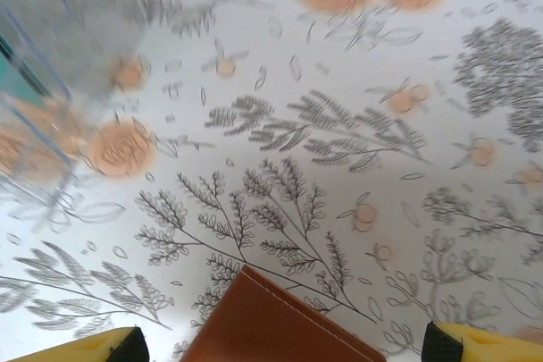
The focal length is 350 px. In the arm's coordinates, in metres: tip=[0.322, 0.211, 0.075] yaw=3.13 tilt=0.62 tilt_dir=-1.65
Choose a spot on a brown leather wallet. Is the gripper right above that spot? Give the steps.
Brown leather wallet: pixel (268, 361)
Where the gripper would land: (279, 318)
Gap right in the image ≈ -0.005 m
Gap up in the image ≈ -0.016 m
Image right, in the arm's axes = (cos(yaw), sin(yaw)) = (cos(3.13), sin(3.13)) = (-1.000, 0.012)
Image up, in the arm's axes = (-sin(yaw), cos(yaw)) = (-0.012, -1.000)
Move = gap right × image right + gap up × image up = -0.005 × (-1.000, 0.012) + (-0.016) × (-0.012, -1.000) = (0.005, 0.016) m
New position = tip + move = (0.322, 0.211) + (0.005, 0.016) = (0.327, 0.227) m
Distance to move = √(0.005² + 0.016²) = 0.017 m
Lined up (within 0.02 m)? 0.017 < 0.02, so yes
